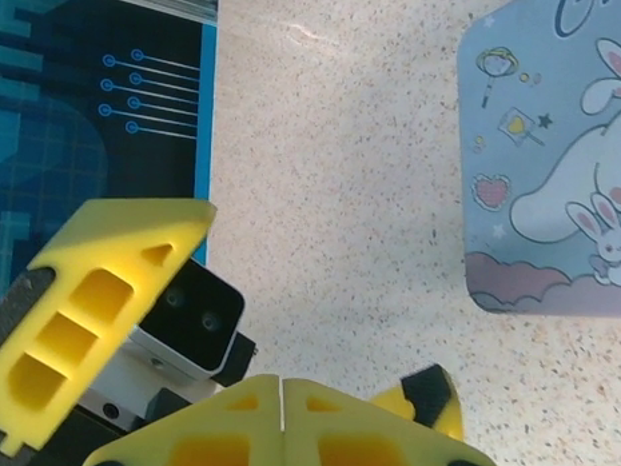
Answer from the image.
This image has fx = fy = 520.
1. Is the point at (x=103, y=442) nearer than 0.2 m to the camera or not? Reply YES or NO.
YES
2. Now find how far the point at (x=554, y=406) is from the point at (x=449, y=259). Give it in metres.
about 0.101 m
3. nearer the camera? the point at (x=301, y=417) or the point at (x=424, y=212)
the point at (x=301, y=417)
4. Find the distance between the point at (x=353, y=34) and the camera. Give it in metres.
about 0.442 m
